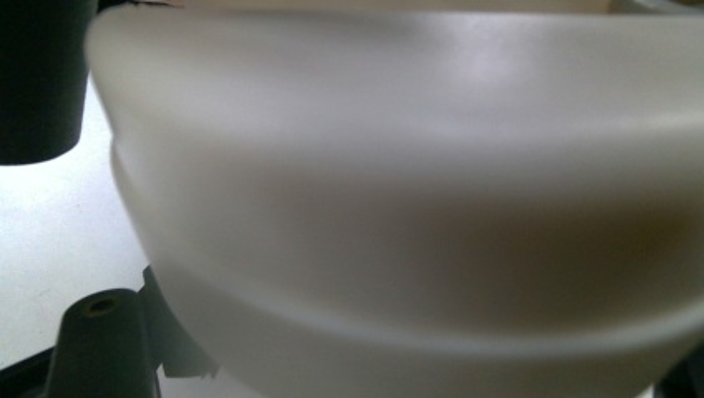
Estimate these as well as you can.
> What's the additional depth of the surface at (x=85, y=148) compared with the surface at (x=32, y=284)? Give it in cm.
8.0
